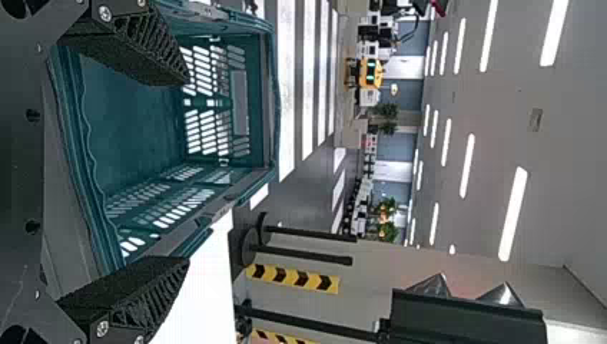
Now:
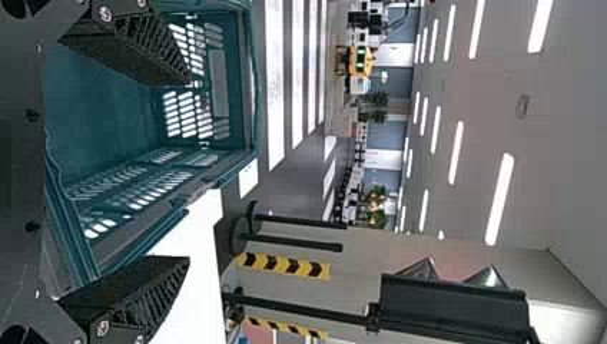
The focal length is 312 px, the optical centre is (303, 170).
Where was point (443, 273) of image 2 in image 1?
[454, 289]
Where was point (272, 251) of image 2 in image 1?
[281, 263]
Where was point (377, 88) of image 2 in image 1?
[387, 100]
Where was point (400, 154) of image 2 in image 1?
[409, 165]
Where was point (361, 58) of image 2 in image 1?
[371, 70]
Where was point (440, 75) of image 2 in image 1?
[450, 87]
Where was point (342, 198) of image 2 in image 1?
[351, 210]
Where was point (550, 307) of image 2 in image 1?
[569, 328]
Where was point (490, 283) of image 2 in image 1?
[504, 301]
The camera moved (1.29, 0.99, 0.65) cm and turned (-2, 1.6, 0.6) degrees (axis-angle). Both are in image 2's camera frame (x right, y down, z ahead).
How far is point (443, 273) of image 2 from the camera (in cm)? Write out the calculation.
Same point in image 1: (454, 289)
Lens distortion: small
Without the rotation = (454, 289) rotated by (2, -1.6, -0.6) degrees = (443, 274)
Shift in y = 274 - 273 = 1 px, too small to triangulate
Estimated depth ≈ 248.1 cm
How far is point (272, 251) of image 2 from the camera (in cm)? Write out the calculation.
Same point in image 1: (281, 263)
Lens distortion: small
Without the rotation = (281, 263) rotated by (2, -1.6, -0.6) degrees = (273, 252)
Shift in x = 273 - 272 = 1 px, too small to triangulate
Estimated depth ≈ 271.4 cm
